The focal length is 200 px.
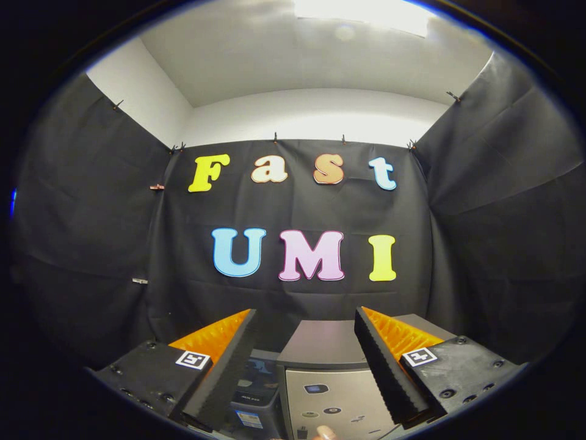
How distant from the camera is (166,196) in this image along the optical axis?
1.30 metres

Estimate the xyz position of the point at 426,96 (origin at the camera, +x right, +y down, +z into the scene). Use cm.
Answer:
(168.2, -190.7, 166.0)

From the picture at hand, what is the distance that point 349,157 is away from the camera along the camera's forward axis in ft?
4.38

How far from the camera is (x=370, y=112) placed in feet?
5.49

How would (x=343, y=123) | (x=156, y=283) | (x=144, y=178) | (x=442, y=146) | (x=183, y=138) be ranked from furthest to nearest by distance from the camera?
(x=183, y=138), (x=343, y=123), (x=144, y=178), (x=156, y=283), (x=442, y=146)

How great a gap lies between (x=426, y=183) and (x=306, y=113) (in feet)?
4.46

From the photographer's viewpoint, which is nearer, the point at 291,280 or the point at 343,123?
the point at 291,280

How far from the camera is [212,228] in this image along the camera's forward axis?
118.1 cm

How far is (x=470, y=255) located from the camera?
27.14 inches

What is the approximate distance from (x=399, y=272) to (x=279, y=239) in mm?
730

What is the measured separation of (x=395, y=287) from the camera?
0.96 m

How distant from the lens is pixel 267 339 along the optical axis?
35.45 inches

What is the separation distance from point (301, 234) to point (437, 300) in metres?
0.92

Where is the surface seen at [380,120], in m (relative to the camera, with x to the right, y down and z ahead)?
(0.840, -1.151, 1.611)

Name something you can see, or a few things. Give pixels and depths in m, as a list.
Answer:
- flat dark top panel (323, 342): 0.400 m

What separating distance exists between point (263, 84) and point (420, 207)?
2.33 meters

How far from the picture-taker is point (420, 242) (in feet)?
3.35

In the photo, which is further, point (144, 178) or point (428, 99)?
point (428, 99)
